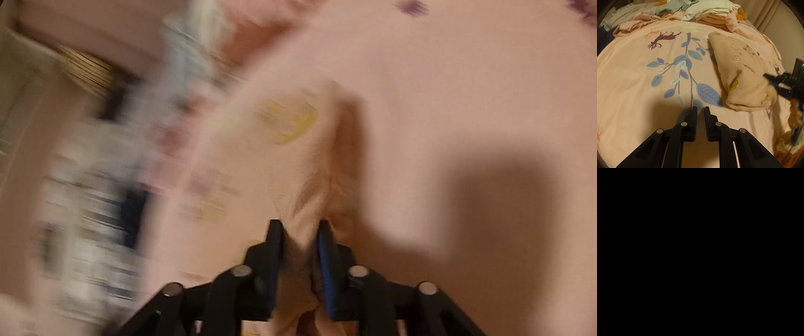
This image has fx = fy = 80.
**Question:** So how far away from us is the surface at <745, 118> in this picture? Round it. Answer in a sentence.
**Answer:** Judging by eye, the surface at <745, 118> is 13 centimeters from the camera.

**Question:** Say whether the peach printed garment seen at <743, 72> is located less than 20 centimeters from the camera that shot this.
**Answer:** yep

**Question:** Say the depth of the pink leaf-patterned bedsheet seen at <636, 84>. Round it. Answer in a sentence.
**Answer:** From where the picture was taken, the pink leaf-patterned bedsheet seen at <636, 84> is about 12 centimeters away.

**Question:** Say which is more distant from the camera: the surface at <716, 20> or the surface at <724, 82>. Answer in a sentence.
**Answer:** Of the surface at <716, 20> and the surface at <724, 82>, the one sitting further away is the surface at <716, 20>.

